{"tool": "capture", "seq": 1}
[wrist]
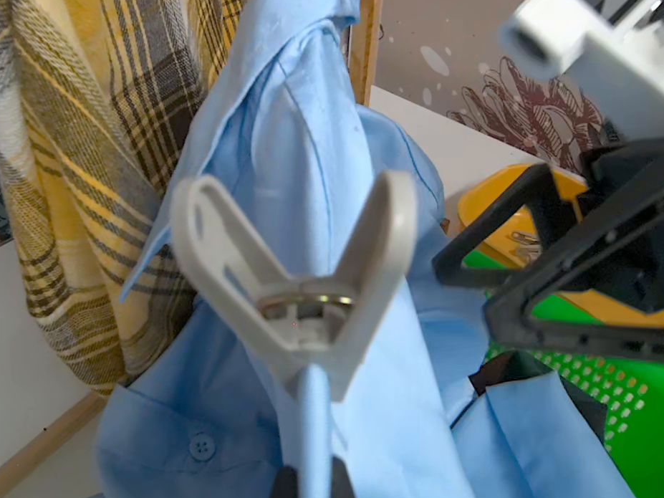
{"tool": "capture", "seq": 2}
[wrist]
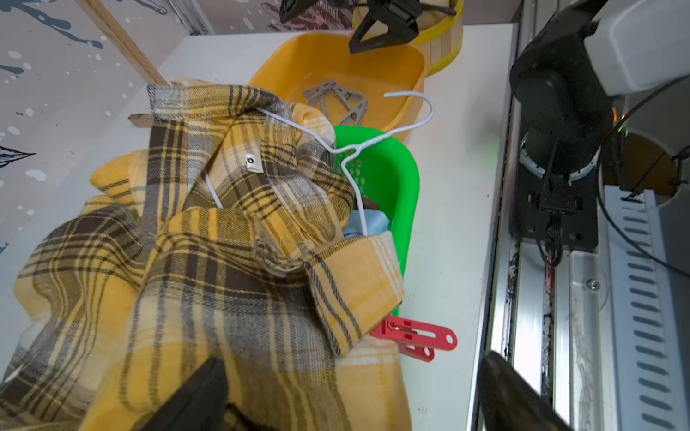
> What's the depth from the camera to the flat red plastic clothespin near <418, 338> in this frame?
19.1 centimeters.
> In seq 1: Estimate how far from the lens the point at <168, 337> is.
22.9 centimeters.
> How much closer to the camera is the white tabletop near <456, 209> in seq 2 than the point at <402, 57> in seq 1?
52.1 centimeters.
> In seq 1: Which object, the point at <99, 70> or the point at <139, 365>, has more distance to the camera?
The point at <139, 365>.
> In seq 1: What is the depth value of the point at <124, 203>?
16.6 centimeters.
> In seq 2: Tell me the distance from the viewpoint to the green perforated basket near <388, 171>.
28.3 centimeters.
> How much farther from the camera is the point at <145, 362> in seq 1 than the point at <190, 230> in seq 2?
4.1 centimeters.
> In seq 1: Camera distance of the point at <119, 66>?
20.9 centimeters.
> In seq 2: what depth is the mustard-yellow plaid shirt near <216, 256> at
17.7 centimeters.
